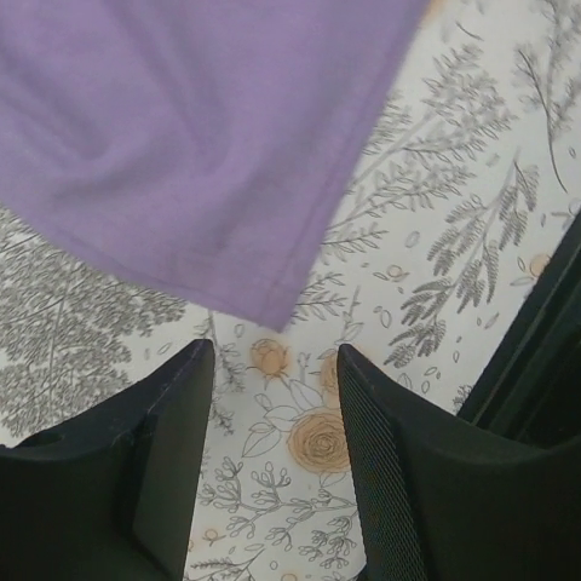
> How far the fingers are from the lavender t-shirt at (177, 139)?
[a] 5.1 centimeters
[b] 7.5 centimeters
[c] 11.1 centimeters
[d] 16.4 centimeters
c
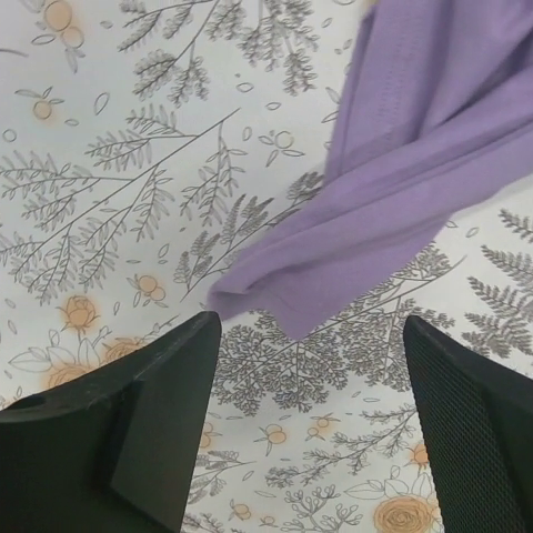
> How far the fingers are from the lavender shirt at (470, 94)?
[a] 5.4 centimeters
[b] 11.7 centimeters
b
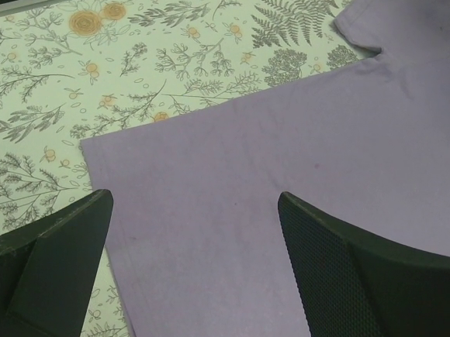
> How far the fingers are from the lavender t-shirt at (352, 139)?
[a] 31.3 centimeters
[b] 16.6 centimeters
a
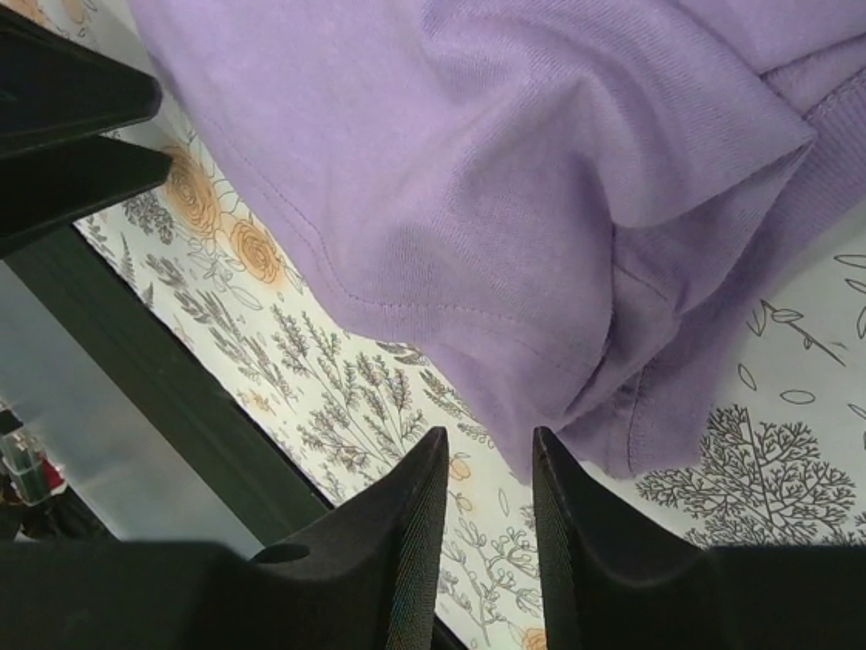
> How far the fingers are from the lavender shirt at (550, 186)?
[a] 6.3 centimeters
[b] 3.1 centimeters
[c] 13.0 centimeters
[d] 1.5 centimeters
a
